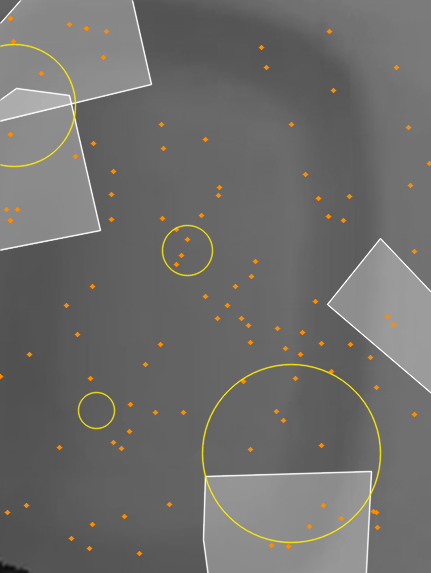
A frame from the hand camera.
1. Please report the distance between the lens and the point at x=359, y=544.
30 centimeters
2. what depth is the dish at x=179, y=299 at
28 centimeters
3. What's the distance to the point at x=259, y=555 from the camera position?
27 centimeters
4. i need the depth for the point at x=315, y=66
26 centimeters
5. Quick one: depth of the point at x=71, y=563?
27 centimeters
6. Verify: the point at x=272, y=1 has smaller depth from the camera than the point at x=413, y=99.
yes
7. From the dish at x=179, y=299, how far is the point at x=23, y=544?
9 centimeters
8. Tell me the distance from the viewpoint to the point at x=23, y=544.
27 centimeters
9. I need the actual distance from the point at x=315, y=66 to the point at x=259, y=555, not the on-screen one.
16 centimeters
